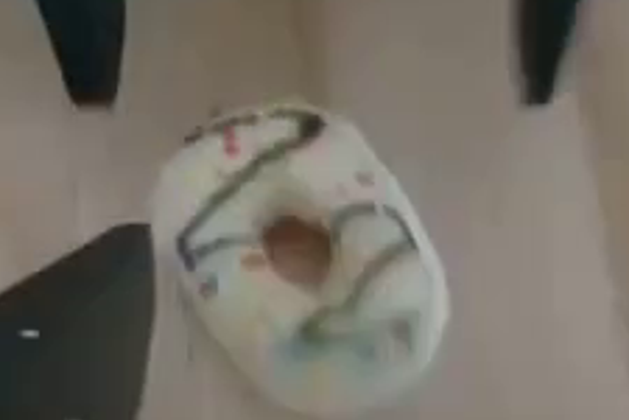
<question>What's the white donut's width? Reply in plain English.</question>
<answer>About 3.8 centimetres.</answer>
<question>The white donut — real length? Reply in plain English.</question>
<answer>I make the white donut about 5.3 centimetres.</answer>
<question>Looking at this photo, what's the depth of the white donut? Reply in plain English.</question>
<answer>About 13.8 centimetres from the camera.</answer>
